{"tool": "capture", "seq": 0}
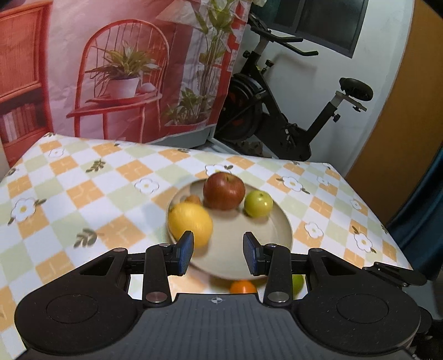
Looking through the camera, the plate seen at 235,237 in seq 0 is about 12.1 inches away.
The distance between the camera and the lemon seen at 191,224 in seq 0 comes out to 9.7 inches.
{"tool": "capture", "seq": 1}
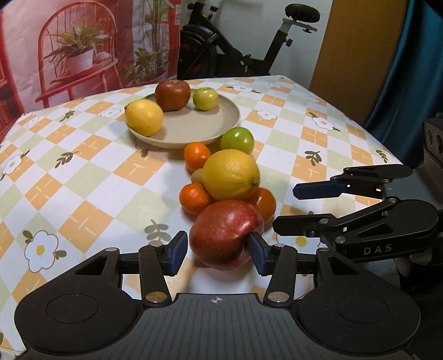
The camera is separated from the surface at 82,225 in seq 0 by 10.0 inches.
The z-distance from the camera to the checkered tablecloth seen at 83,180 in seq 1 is 9.6 inches.
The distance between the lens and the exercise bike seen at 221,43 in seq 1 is 43.2 inches.
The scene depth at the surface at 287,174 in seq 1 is 11.2 inches.
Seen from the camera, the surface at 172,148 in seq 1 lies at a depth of 11.8 inches.
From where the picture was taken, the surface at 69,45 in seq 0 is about 16.3 inches away.
